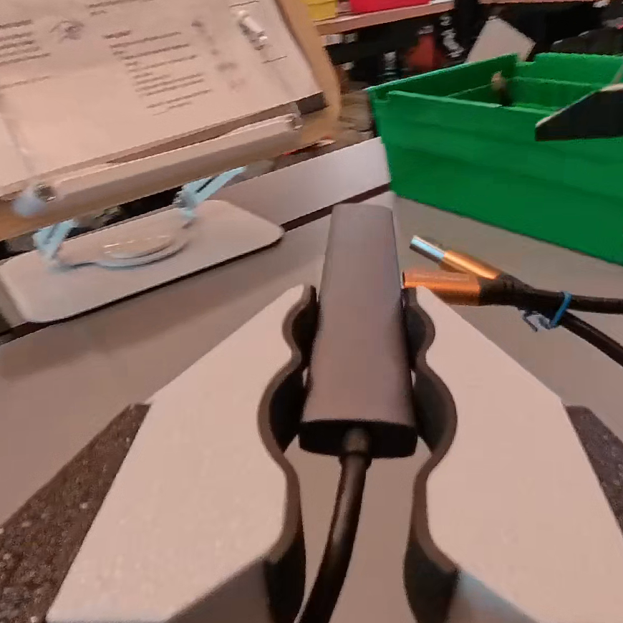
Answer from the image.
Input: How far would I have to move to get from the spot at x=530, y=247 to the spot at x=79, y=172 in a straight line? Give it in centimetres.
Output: ~32.9 cm
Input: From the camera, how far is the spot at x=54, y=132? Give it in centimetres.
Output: About 38.3 cm from the camera.
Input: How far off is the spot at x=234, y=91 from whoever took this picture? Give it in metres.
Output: 0.453 m or so.
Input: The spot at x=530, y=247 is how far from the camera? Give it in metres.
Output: Close to 0.454 m.
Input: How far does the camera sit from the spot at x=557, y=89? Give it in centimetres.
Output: 61.1 cm, roughly.
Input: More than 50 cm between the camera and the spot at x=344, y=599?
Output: no
